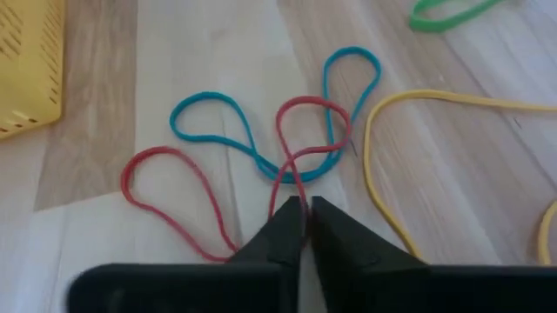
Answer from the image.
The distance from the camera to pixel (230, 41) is 6.2 in.
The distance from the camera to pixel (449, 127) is 4.8 in.
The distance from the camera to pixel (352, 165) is 4.6 in.
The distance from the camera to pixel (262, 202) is 4.5 in.
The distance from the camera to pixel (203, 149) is 5.0 in.
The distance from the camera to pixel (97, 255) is 4.4 in.
